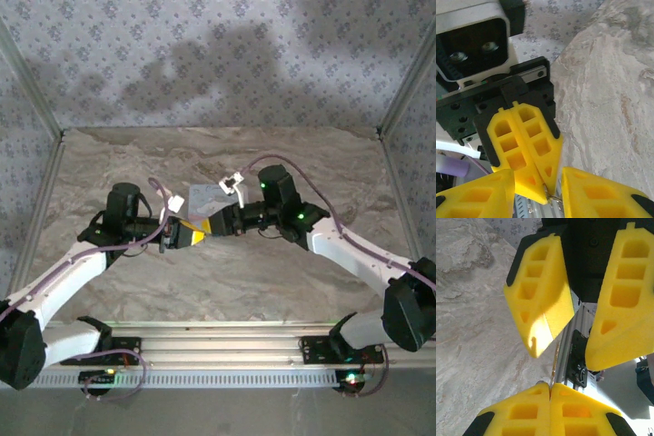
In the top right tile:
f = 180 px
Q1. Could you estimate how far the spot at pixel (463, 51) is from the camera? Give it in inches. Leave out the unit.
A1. 3.9

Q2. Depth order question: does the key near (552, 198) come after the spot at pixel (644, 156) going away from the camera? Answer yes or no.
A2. no

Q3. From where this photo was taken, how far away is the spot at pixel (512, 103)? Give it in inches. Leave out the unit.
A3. 5.0

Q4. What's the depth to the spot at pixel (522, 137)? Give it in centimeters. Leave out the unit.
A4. 11.7

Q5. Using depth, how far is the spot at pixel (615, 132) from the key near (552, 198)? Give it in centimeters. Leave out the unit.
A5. 26.5

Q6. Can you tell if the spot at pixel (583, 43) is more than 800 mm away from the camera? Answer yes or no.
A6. no

